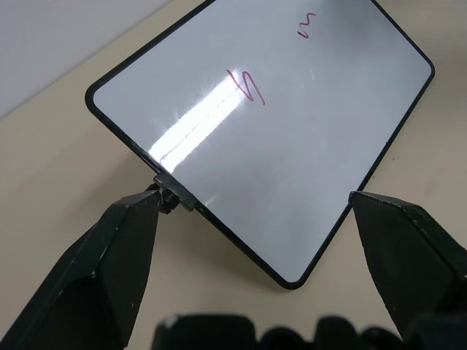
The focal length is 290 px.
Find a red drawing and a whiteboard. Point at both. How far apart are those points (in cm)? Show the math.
Red drawing: at (245, 73), depth ~ 21.0 cm
Whiteboard: at (270, 103), depth ~ 21.5 cm
Difference in the image plane ~ 2.8 cm
Depth difference = 21.5 - 21.0 = 0.5 cm
Straight-line distance = sqrt(difference in the image plane**2 + depth difference**2) = sqrt(2.8**2 + 0.5**2) = 2.8 cm
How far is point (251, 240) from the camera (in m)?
0.192
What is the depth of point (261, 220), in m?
0.197
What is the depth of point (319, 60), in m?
0.240
